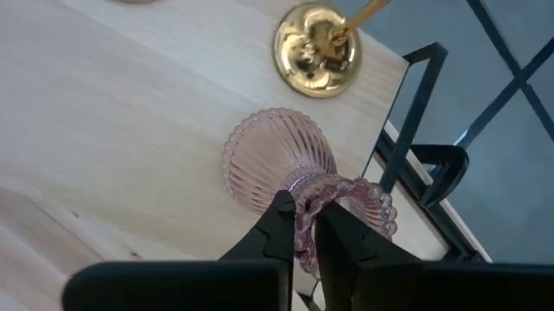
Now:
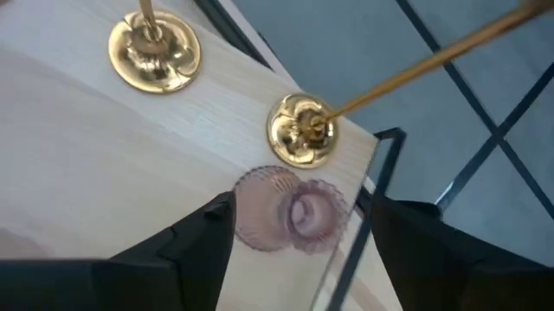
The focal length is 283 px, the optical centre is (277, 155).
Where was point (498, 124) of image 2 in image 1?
[522, 66]
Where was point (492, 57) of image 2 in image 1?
out of view
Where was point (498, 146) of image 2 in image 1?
[519, 90]
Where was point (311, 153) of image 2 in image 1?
[327, 76]
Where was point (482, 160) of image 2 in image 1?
[501, 106]
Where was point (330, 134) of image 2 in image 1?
[350, 56]
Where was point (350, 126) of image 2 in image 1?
[373, 44]
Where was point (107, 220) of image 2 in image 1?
[92, 160]
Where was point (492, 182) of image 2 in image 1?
[510, 129]
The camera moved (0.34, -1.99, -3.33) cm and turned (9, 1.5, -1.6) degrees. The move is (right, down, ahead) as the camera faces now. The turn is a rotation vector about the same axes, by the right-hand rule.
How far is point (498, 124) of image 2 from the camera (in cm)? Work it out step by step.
Same point in image 1: (522, 66)
Lens distortion: small
Corrected for the turn = (522, 66) rotated by (-9, -1.5, 1.6) degrees = (503, 121)
Disparity in x = 503 − 498 = 5 px, too small to triangulate
Depth ≈ 163.5 cm
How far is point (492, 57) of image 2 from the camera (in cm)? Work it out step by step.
Same point in image 1: out of view, so can't triangulate
Depth ≈ 167.8 cm
